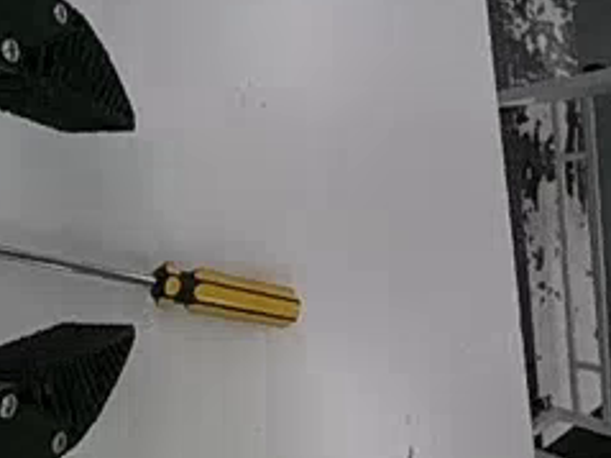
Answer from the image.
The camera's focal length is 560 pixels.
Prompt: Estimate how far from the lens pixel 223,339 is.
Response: It's about 289 millimeters away.

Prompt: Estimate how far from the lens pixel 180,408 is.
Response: It's about 276 millimeters away.

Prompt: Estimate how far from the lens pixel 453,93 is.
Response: It's about 388 millimeters away.

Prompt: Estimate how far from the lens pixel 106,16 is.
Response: It's about 251 millimeters away.

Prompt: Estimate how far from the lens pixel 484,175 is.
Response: It's about 408 millimeters away.

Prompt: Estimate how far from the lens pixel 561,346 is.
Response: It's about 1842 millimeters away.

